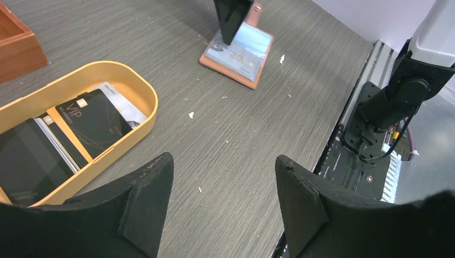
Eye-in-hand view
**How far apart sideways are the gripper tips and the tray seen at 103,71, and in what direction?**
Just about 152 millimetres left.

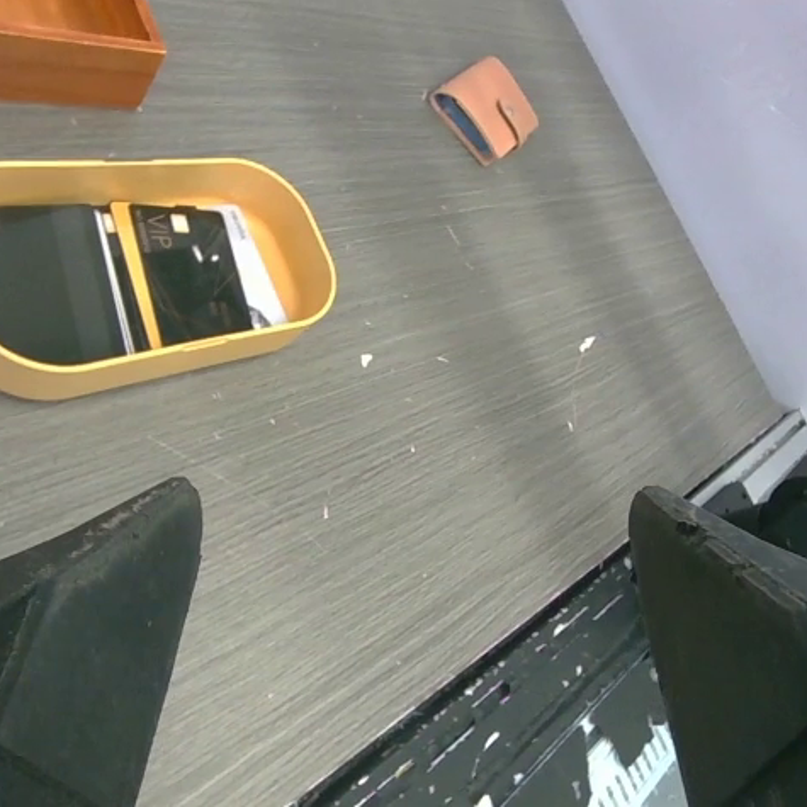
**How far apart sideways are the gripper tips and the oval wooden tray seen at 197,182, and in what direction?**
Just about 119 millimetres left.

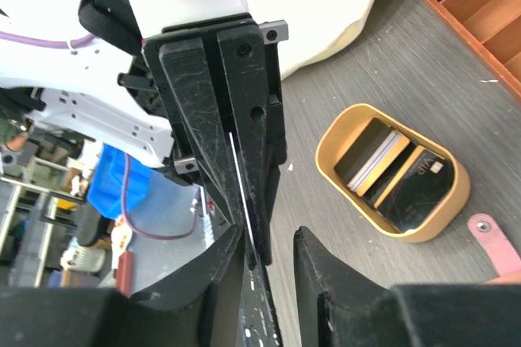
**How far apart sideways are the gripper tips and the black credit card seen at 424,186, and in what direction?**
Just about 163 millimetres right.

